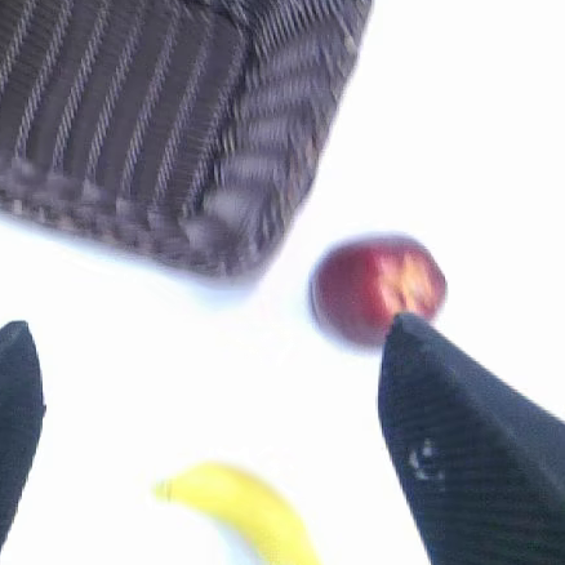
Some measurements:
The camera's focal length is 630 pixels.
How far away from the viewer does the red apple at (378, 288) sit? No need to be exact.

0.32 m.

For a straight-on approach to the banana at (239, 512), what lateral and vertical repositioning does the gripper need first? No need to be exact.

Right: 0.02 m / down: 0.22 m.

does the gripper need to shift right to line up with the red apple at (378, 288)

Yes.

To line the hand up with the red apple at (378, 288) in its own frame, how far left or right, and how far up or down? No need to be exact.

Right: 0.09 m / down: 0.08 m.

